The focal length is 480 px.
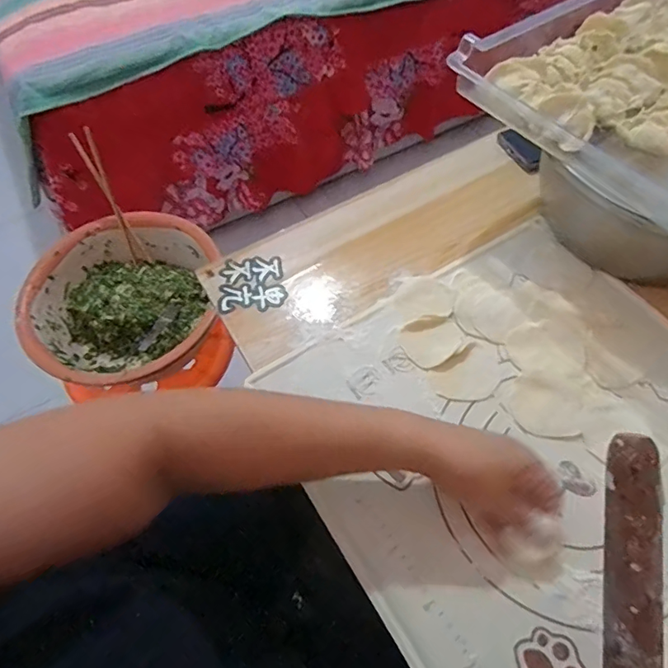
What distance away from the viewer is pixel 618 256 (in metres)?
0.51

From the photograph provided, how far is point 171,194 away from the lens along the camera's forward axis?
1.09 m

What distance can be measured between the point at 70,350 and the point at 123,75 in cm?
51.1

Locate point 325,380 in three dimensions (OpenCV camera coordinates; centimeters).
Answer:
(-0.9, 4.6, 47.2)

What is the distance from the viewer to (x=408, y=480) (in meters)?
0.42

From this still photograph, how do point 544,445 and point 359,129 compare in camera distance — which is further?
point 359,129

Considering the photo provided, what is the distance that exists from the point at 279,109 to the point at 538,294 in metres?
0.80

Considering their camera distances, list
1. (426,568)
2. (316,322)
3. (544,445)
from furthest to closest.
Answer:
(316,322), (544,445), (426,568)

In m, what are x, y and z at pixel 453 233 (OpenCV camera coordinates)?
(0.142, -0.118, 0.569)

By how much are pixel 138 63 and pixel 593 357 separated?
2.899 feet

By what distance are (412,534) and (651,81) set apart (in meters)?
0.49

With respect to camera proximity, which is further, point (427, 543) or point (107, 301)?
point (107, 301)

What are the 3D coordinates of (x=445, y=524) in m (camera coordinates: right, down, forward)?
(0.094, 0.160, 0.400)

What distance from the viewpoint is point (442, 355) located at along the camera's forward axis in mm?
478

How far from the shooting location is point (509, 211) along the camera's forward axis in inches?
23.16

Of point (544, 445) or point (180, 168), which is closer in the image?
point (544, 445)

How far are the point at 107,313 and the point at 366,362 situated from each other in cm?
44.8

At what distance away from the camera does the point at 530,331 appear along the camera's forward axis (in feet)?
1.61

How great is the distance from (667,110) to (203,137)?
0.85 metres

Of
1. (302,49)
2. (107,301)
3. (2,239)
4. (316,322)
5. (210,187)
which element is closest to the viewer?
(316,322)

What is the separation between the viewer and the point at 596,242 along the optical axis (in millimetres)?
502

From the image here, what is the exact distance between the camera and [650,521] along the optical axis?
26.0 centimetres

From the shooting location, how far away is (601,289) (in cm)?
51.7
